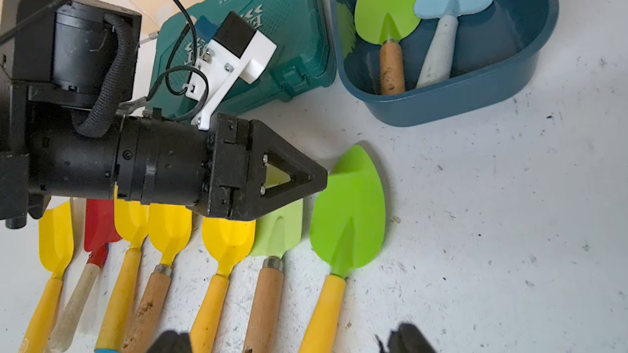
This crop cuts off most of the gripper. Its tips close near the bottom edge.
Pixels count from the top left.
if the hand moves 50 centimeters straight ahead, does it still fall short of the storage box located at 449,101
Yes or no?
Answer: no
Which way should I jog the tool to line it up with the wooden handle located at 392,69, left or right?
Answer: For the wooden handle located at 392,69, it's right.
From the tips of the fingers, how far forward along the approach axis is the wooden handle located at 392,69, in centimeters?
Answer: The wooden handle located at 392,69 is 27.2 centimeters ahead.
Sideways, where's the storage box located at 449,101 compared to the fingertips, in centimeters?
Answer: About 13.3 centimeters right.
